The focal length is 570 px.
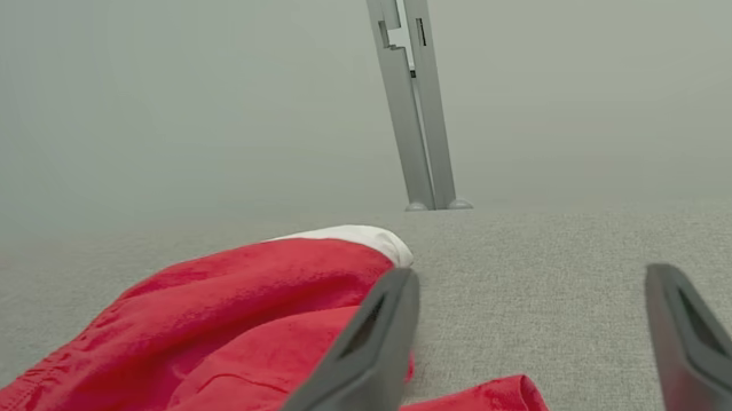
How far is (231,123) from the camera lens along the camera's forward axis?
901 mm

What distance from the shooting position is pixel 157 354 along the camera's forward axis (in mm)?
312

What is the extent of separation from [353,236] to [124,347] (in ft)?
0.428

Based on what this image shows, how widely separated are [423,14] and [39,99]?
60.6cm

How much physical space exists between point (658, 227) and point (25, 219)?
3.445 ft

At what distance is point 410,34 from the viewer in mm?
764

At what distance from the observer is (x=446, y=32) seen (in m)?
0.746

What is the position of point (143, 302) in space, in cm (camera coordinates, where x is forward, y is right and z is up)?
(33.1, -11.4, -5.2)

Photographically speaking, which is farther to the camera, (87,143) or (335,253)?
(87,143)

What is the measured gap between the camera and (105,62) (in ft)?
3.027

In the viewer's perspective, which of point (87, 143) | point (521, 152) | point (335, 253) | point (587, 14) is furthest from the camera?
point (87, 143)

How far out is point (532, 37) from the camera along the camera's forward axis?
710mm

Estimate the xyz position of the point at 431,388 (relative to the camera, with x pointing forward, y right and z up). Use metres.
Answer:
(0.285, 0.033, -0.094)

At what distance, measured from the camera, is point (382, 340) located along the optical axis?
0.293 ft

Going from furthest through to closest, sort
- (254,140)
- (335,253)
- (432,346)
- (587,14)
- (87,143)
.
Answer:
(87,143), (254,140), (587,14), (335,253), (432,346)

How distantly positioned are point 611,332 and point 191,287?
0.229 metres

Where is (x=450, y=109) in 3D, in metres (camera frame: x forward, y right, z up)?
(0.786, 0.117, 0.133)

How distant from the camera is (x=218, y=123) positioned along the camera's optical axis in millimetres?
908

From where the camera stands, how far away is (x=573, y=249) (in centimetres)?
38.3

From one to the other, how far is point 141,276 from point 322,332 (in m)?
0.245

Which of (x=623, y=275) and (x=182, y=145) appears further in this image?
(x=182, y=145)

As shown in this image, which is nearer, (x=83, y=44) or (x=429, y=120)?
(x=429, y=120)

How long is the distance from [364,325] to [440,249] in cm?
33.4
